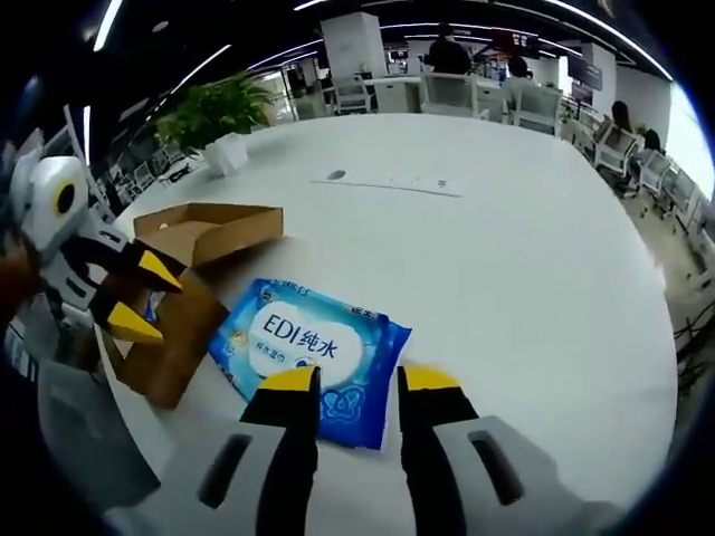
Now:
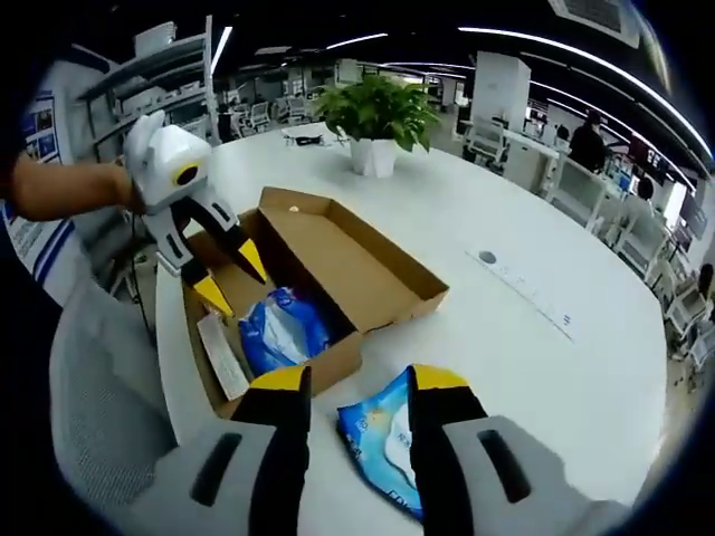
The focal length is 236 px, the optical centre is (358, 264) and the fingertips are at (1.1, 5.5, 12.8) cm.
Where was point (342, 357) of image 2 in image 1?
[201, 305]
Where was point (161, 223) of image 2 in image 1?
[58, 271]
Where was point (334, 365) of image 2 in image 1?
[201, 318]
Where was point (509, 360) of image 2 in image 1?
[376, 239]
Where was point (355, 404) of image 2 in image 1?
[216, 333]
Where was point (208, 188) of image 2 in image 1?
[92, 218]
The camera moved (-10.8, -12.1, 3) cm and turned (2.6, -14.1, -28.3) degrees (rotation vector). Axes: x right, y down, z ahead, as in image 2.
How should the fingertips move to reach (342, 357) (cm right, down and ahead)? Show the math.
Same point in image 1: (201, 305)
Lens distortion: too large to triangulate
Depth: about 21.6 cm
Right of the camera: about -1.5 cm
Down from the camera: about 9.1 cm
Offset = (right, down, depth) - fingertips = (-1.5, 9.1, 21.6) - (1.1, 5.5, 12.8) = (-2.6, 3.6, 8.8) cm
Between the fingers? no
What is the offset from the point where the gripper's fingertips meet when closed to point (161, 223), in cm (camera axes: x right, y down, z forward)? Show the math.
Same point in image 1: (58, 271)
Lens distortion: too large to triangulate
Depth: about 16.0 cm
Right of the camera: about -18.3 cm
Down from the camera: about -3.8 cm
Offset = (right, down, depth) - fingertips = (-18.3, -3.8, 16.0) - (1.1, 5.5, 12.8) = (-19.4, -9.3, 3.2) cm
Between the fingers? no
